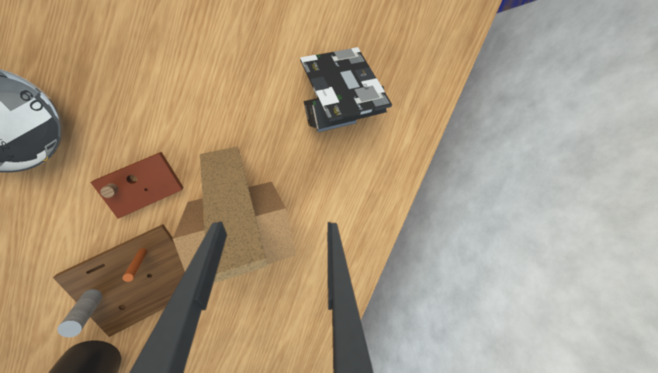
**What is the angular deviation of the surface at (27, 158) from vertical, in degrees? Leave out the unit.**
46

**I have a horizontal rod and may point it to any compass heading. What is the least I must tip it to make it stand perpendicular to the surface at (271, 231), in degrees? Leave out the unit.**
90

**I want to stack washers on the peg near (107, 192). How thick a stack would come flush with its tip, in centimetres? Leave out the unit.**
1.5

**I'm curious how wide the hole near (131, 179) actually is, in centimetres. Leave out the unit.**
1.1

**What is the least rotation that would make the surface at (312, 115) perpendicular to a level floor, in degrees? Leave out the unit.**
1

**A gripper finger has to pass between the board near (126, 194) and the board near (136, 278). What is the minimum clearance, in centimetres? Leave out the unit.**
3.3

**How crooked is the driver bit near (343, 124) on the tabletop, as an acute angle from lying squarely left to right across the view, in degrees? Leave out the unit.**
11

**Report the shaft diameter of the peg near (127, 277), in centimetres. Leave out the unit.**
1.0

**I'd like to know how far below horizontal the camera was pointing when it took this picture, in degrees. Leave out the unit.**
66

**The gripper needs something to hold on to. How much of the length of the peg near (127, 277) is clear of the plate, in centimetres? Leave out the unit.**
6.1

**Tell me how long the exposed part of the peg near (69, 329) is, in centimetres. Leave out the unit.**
5.8

